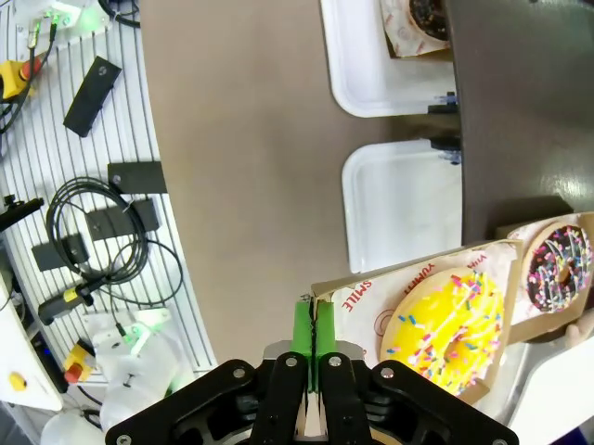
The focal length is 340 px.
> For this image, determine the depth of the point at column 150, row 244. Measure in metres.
Around 0.624 m.
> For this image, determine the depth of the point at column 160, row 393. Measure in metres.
Around 0.577 m.
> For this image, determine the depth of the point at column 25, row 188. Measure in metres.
Around 0.549 m.
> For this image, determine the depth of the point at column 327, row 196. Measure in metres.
Around 0.469 m.
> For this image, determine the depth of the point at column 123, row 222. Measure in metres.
Around 0.588 m.
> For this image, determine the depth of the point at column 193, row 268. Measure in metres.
Around 0.486 m.
